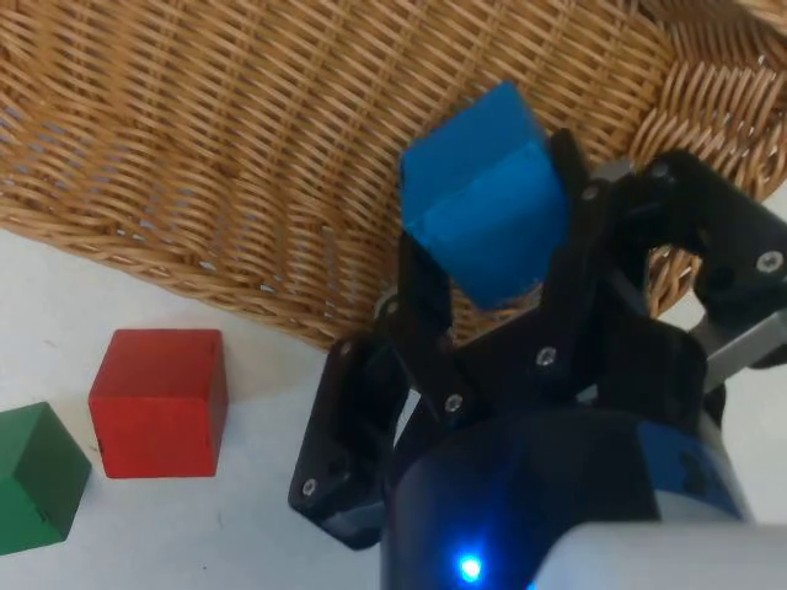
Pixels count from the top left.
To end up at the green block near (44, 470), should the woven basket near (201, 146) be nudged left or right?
left

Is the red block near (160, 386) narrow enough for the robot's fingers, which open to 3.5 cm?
No

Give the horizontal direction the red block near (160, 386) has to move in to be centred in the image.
right

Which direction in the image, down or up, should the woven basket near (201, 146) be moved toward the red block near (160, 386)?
down

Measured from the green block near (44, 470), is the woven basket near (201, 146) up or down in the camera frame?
up

